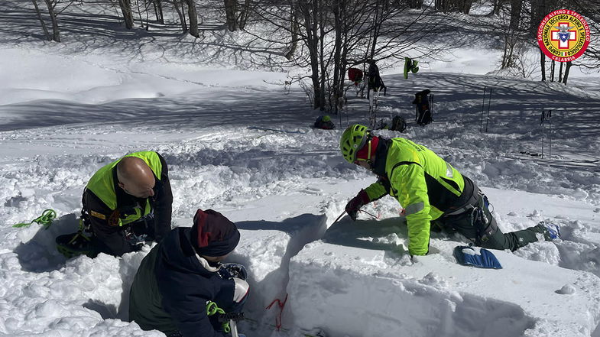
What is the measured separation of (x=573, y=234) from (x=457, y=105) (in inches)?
338

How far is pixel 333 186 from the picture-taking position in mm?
5965

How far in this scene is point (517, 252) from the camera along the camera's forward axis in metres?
4.31

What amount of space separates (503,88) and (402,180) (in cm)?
1271

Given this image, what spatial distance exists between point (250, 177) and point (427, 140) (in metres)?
4.42

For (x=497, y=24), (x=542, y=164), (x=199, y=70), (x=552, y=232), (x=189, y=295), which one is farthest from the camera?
(x=497, y=24)

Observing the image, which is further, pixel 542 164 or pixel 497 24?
pixel 497 24

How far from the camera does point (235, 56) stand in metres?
21.6

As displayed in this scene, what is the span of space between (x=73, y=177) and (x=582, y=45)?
13.4 metres

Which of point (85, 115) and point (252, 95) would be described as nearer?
point (85, 115)

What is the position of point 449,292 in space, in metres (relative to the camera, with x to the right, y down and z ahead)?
(1.02, 0.85, 3.28)

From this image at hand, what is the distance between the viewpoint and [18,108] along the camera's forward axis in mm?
12734

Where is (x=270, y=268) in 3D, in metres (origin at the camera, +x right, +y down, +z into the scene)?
(-0.25, 0.84, 4.00)

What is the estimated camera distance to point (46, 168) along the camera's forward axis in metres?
7.05

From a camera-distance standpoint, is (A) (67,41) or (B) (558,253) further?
(A) (67,41)

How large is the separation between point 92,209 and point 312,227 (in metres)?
1.97

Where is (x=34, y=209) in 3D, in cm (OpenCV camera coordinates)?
(-293, 45, 530)

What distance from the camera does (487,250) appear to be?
12.6ft

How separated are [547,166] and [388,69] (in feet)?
44.7

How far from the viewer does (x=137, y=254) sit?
13.8 feet

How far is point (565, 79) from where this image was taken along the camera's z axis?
58.1 ft

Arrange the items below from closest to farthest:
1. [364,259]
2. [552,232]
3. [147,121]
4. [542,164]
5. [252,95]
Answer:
1. [364,259]
2. [552,232]
3. [542,164]
4. [147,121]
5. [252,95]

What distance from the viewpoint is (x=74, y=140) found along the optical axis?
9.25 m
